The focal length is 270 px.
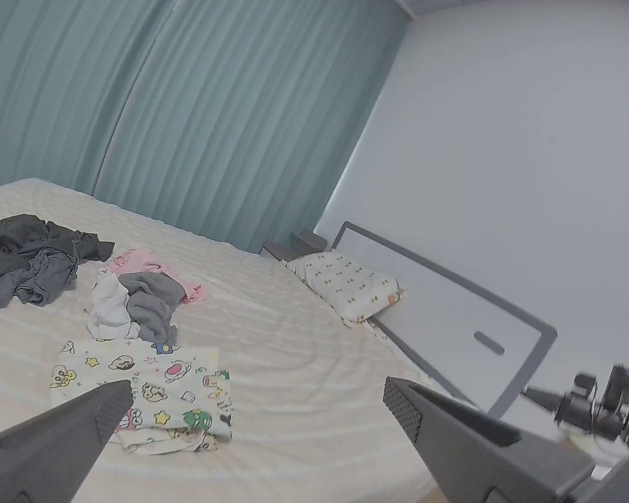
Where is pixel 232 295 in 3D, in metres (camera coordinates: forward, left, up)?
(0.919, 0.288, -0.160)

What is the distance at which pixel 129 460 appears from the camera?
25.0cm

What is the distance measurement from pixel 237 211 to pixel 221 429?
1.65 meters

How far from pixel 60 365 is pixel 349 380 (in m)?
0.75

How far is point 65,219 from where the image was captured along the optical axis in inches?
28.89

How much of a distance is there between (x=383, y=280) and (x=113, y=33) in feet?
6.83

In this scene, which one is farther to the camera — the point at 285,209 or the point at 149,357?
the point at 285,209

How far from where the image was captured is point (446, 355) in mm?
1173

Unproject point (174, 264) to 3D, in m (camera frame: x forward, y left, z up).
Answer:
(0.919, 0.523, -0.049)

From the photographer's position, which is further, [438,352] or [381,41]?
[381,41]

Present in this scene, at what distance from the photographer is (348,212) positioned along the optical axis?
6.663ft

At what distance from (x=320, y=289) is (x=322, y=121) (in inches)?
50.40

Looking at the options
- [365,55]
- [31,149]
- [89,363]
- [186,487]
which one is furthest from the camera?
[365,55]

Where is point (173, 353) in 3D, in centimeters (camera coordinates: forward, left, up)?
(44.6, 26.1, -19.9)

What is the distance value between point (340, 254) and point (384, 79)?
1.59m

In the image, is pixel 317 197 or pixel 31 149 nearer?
pixel 31 149

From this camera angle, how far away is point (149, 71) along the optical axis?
1.19m

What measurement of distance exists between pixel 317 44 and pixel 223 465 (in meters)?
2.28

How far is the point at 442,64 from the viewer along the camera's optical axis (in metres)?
1.69

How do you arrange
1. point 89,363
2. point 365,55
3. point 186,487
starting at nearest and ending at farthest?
point 186,487
point 89,363
point 365,55

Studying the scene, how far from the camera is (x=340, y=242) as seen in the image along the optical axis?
1974 mm

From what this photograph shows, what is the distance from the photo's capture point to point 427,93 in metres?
1.74

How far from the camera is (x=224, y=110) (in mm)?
1535
